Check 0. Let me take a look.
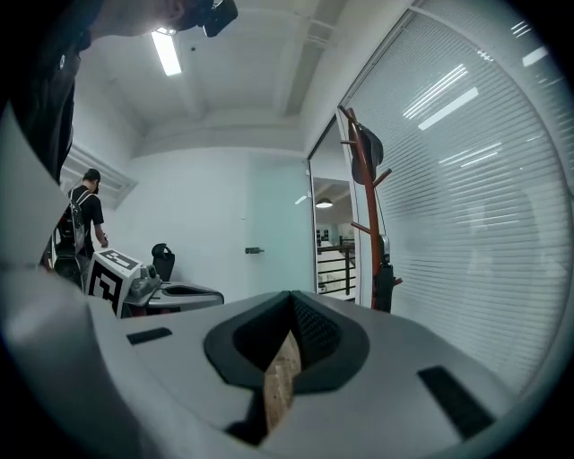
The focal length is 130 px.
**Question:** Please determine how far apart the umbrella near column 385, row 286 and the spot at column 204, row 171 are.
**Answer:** Roughly 2.05 m in a straight line.

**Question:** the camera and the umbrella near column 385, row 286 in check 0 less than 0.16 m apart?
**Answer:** No.

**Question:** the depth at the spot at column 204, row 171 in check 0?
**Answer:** 1.54 m from the camera.

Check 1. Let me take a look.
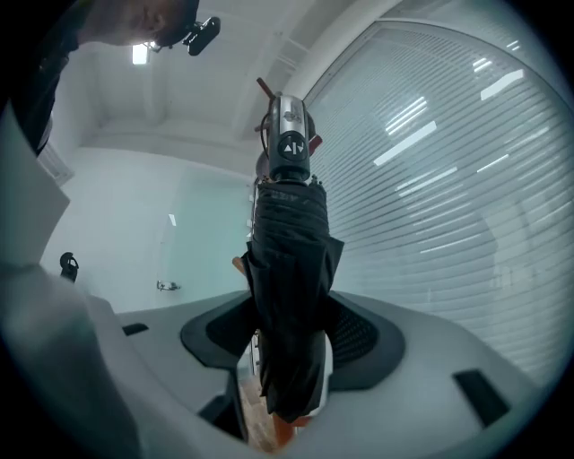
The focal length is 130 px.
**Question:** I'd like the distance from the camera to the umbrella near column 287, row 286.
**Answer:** Maybe 0.08 m.

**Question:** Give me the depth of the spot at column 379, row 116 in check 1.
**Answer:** Maybe 0.31 m.

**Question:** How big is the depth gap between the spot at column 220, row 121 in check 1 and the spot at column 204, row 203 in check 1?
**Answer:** I'd say 0.31 m.

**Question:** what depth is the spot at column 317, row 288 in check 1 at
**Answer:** Depth: 0.08 m.

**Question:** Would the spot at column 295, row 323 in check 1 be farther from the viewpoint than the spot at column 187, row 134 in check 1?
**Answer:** No.

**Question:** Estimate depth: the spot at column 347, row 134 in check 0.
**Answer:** The depth is 0.92 m.

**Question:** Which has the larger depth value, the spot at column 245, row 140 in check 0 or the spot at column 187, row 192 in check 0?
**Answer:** My answer is the spot at column 245, row 140 in check 0.

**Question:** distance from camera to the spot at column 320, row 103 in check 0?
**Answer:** It's 1.24 m away.

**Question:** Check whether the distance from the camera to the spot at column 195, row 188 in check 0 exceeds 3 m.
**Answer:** No.

